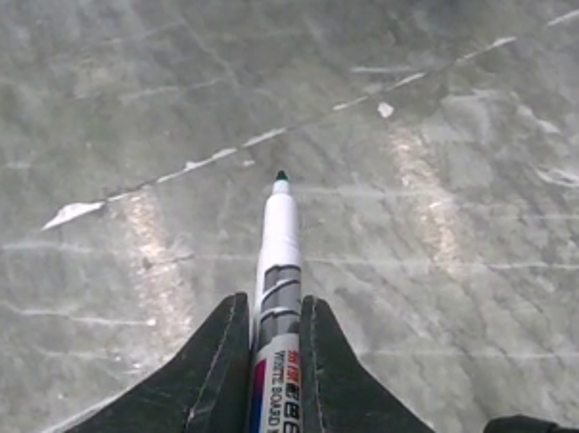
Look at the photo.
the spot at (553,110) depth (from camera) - 30.2 cm.
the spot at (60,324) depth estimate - 31.4 cm.
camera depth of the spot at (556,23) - 31.1 cm.
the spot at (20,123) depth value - 34.0 cm.
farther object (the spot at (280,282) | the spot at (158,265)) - The spot at (158,265).
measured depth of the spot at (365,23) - 32.4 cm.
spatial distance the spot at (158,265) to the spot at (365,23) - 13.5 cm.
